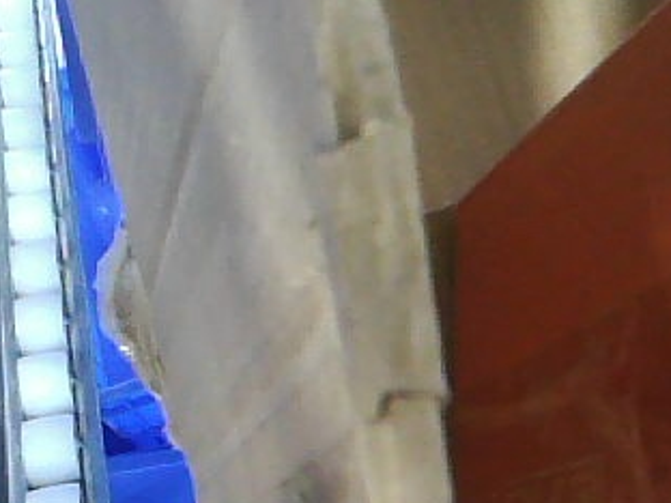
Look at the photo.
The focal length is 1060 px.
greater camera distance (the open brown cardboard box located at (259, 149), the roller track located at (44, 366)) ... The roller track
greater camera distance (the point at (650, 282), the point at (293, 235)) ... The point at (650, 282)
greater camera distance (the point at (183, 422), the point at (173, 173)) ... The point at (183, 422)
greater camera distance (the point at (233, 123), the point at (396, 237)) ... The point at (233, 123)
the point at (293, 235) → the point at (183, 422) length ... 8.8 centimetres
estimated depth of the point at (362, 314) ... 8.6 centimetres
